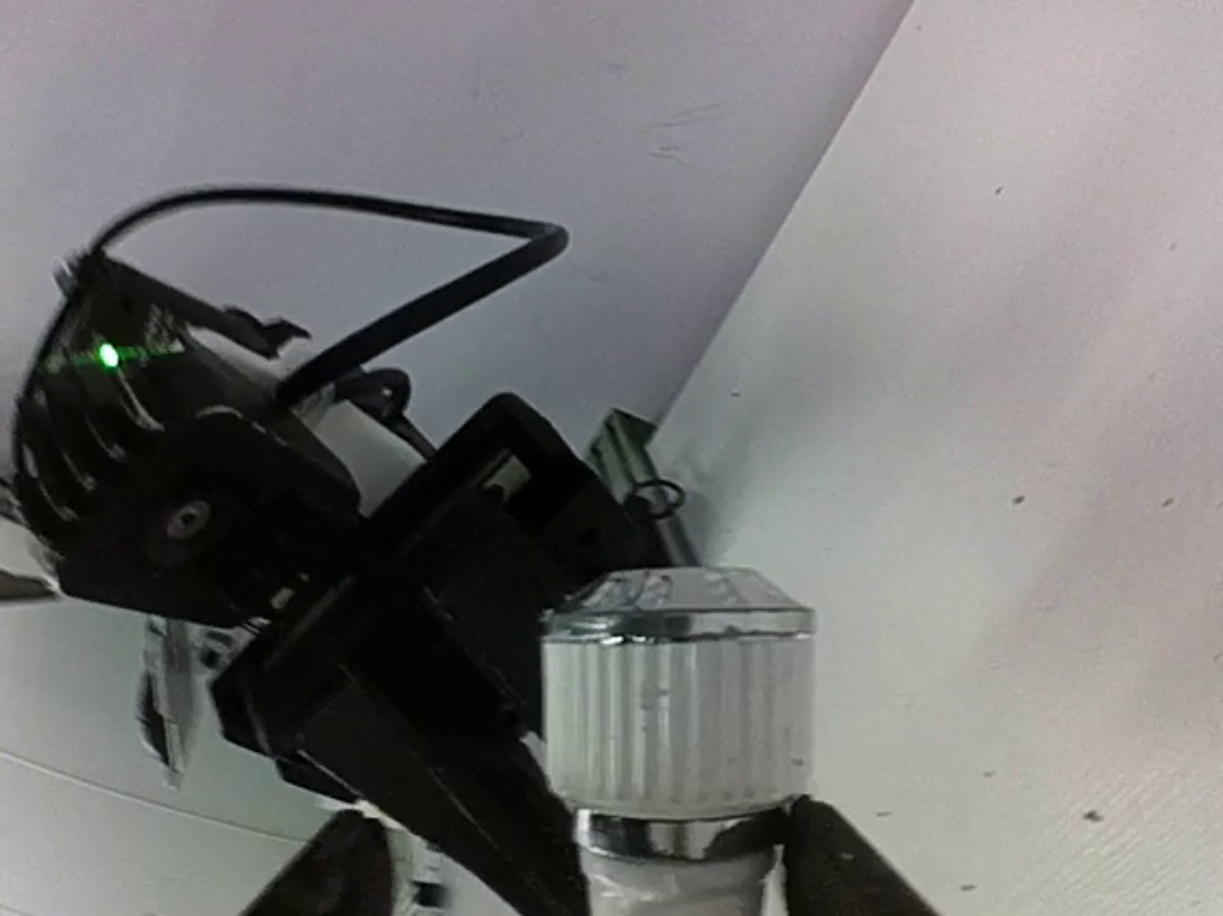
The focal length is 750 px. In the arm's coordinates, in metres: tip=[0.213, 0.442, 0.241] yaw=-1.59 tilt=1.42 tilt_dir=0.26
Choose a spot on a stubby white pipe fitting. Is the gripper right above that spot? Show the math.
Stubby white pipe fitting: at (676, 666)
Spot straight below the gripper: (609, 847)
Offset right in the image ≈ 0.023 m
Offset up in the image ≈ 0.016 m
Image right, in the arm's axes = (cos(yaw), sin(yaw)) = (cos(-1.59), sin(-1.59)) = (-0.019, -1.000)
Image up, in the arm's axes = (-sin(yaw), cos(yaw)) = (1.000, -0.019)
Move = offset right × image right + offset up × image up = 0.023 × (-0.019, -1.000) + 0.016 × (1.000, -0.019) = (0.016, -0.023) m
Target = tip + move = (0.213, 0.442) + (0.016, -0.023) = (0.229, 0.419) m
Length of the move = √(0.016² + (-0.023)²) = 0.028 m
Lined up (within 0.02 m)? 0.028 ≥ 0.02, so no
